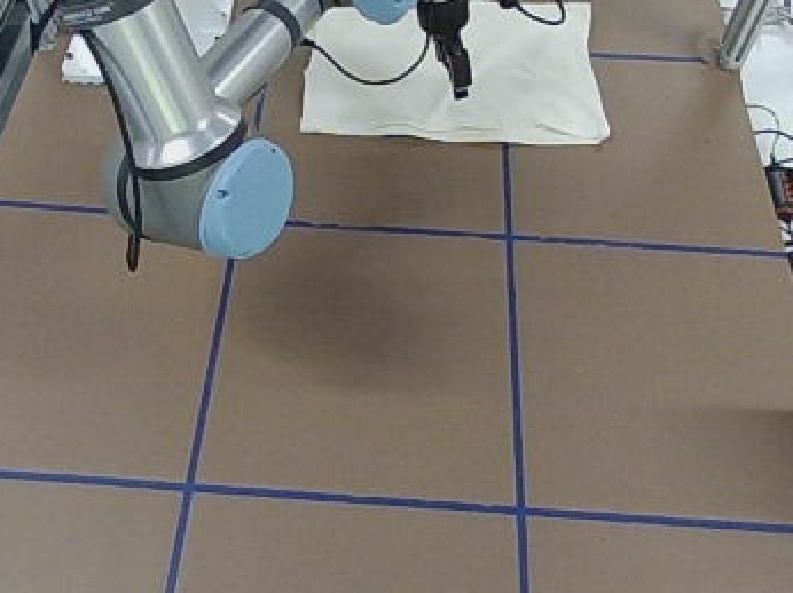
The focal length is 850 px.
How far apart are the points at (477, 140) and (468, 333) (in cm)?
34.8
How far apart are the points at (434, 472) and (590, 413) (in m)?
0.218
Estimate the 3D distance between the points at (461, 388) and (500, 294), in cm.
16.0
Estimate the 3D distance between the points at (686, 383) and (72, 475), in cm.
78.5
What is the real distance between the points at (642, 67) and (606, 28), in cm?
11.1
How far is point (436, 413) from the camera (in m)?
1.077
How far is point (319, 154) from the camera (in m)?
1.322
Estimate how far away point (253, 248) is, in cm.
81.5
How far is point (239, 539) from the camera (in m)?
0.985
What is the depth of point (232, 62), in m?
0.978
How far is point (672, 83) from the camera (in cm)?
141.7
